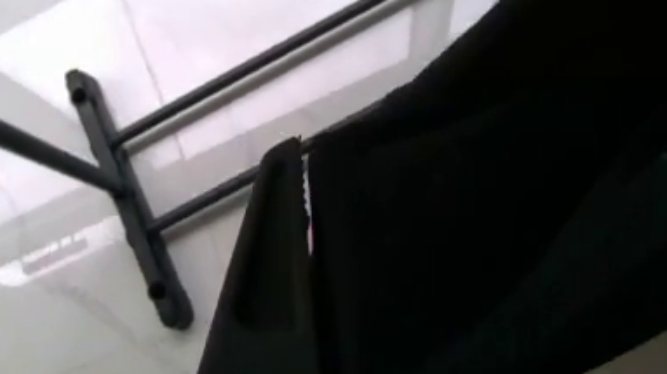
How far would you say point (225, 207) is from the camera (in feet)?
2.25

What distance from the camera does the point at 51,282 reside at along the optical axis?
0.68 meters

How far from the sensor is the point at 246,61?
2.333 ft

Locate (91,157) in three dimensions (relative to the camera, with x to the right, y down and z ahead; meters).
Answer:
(-0.317, -0.038, 0.703)

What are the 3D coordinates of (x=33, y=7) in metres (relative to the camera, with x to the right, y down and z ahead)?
(-0.423, -0.254, 0.740)

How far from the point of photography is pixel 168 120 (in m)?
0.71

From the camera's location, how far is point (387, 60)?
2.319 ft

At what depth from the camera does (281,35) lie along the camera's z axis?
0.72 metres

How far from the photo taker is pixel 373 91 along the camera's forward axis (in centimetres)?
70.2

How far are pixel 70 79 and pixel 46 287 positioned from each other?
273mm

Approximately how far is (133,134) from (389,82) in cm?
32.8

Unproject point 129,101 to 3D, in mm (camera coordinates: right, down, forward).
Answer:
(-269, -113, 713)

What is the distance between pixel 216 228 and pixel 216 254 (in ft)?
0.10

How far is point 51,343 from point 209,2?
0.48 metres

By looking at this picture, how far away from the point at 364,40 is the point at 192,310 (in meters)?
0.39

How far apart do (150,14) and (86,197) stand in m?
0.26

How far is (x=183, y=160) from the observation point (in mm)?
700

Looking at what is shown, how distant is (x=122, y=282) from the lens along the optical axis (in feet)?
2.21
